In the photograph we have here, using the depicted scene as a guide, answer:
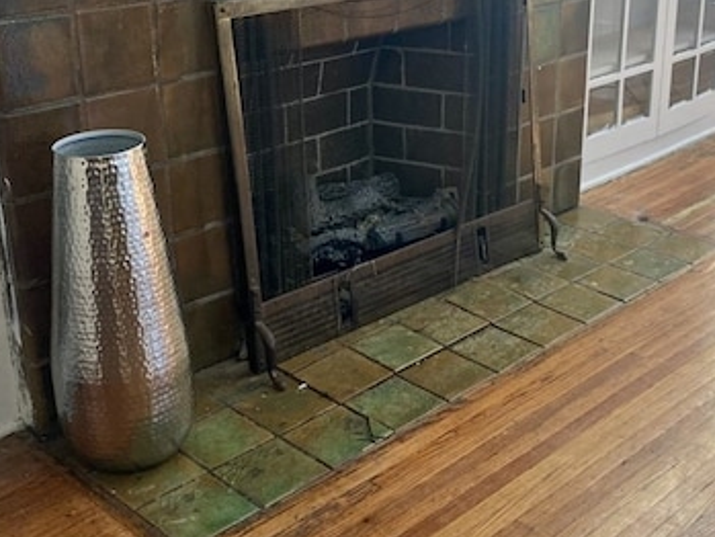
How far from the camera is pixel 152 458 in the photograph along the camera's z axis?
2.08m

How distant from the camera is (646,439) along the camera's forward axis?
2140 mm

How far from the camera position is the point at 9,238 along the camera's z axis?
6.76 ft

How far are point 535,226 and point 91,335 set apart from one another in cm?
143

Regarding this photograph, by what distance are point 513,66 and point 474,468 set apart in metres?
1.22

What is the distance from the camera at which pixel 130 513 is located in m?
1.99

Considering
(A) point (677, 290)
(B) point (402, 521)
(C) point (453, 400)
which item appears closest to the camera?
(B) point (402, 521)

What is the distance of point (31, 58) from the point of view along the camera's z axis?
195 centimetres

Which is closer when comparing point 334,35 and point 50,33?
point 50,33

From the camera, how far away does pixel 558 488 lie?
2.01 m

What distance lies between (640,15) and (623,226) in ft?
2.73

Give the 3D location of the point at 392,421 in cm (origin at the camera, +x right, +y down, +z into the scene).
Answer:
(8, 32, 222)

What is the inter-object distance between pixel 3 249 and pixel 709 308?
5.67ft

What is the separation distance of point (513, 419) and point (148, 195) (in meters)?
0.90

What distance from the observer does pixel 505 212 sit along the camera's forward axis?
2866 mm

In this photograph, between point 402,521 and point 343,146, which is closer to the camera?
point 402,521

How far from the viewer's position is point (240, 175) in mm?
2278

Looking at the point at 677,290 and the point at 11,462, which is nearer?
the point at 11,462

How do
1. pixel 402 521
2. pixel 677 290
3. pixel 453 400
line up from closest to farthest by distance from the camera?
pixel 402 521, pixel 453 400, pixel 677 290

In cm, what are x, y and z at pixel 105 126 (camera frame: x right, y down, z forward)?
(-50, -29, 208)

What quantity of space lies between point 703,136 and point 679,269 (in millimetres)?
1345

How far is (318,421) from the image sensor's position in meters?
2.23

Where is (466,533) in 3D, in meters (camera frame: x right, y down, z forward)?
(0.20, 0.48, 1.90)
